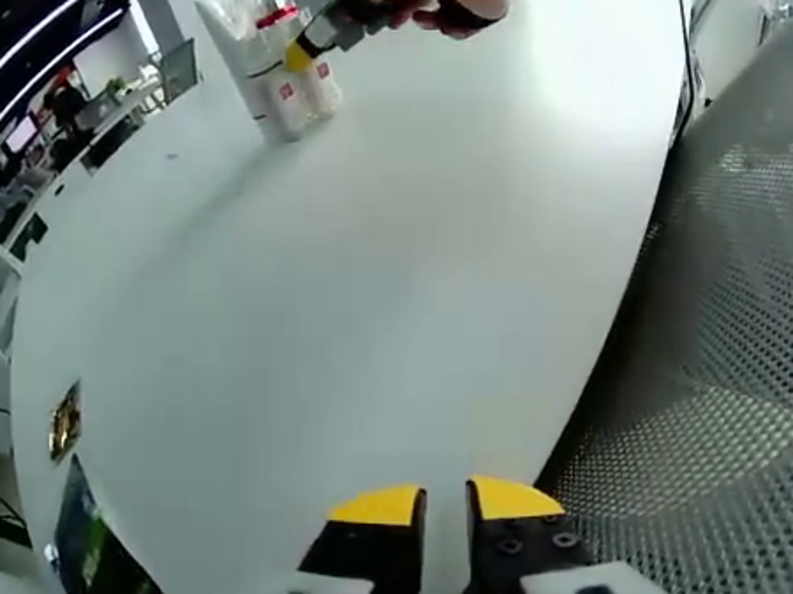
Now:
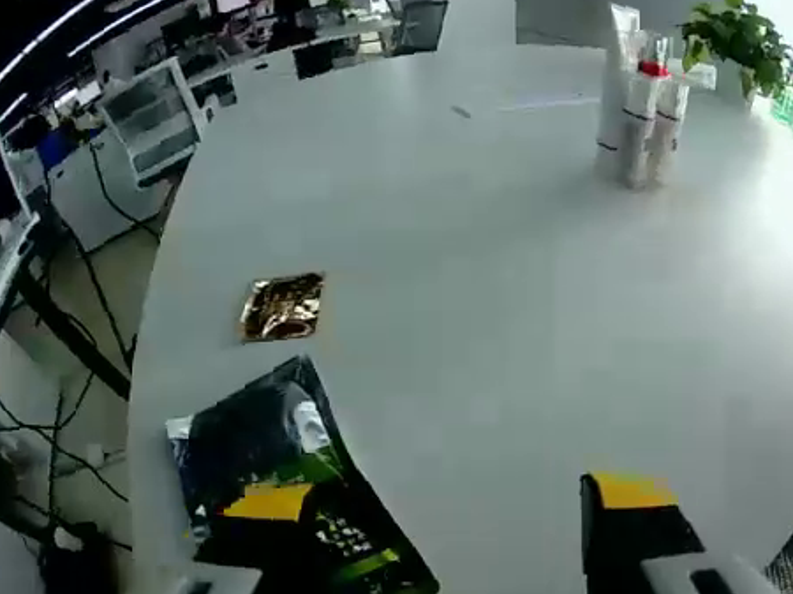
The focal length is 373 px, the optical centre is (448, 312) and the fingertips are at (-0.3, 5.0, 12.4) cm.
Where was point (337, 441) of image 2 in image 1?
[105, 532]
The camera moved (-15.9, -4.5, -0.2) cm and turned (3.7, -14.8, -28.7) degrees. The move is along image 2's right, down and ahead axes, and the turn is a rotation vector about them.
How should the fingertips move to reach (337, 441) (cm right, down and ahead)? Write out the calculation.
In image 1: (105, 532)
Lens distortion: too large to triangulate
Estimated depth: about 18.7 cm
Right of the camera: about -6.0 cm
Down from the camera: about 7.0 cm
From the fingertips = (right, down, depth) - fingertips = (-6.0, 7.0, 18.7) - (-0.3, 5.0, 12.4) = (-5.7, 2.0, 6.3) cm
Between the fingers? no
